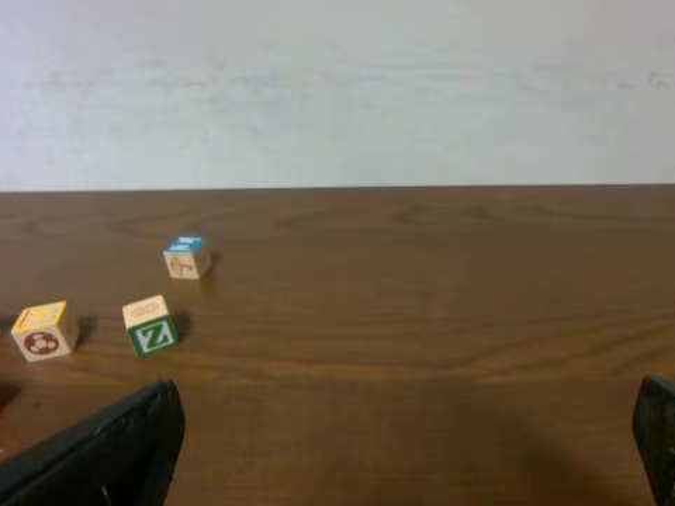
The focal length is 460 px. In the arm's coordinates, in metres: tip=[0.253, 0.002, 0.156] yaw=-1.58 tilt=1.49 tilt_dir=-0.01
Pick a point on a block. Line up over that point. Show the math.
Block: at (45, 329)
Going straight down, the gripper lands: below the image
Error right in the image ≈ -0.269 m
Error up in the image ≈ 0.197 m
Image right, in the arm's axes = (cos(yaw), sin(yaw)) = (cos(-1.58), sin(-1.58)) = (-0.009, -1.000)
Image up, in the arm's axes = (-sin(yaw), cos(yaw)) = (1.000, -0.009)
Move = error right × image right + error up × image up = -0.269 × (-0.009, -1.000) + 0.197 × (1.000, -0.009) = (0.199, 0.267) m
Goal = tip + move = (0.253, 0.002) + (0.199, 0.267) = (0.452, 0.269) m
Length of the move = √(0.199² + 0.267²) = 0.333 m
Lined up before moving (within 0.02 m)? 0.333 ≥ 0.02, so no
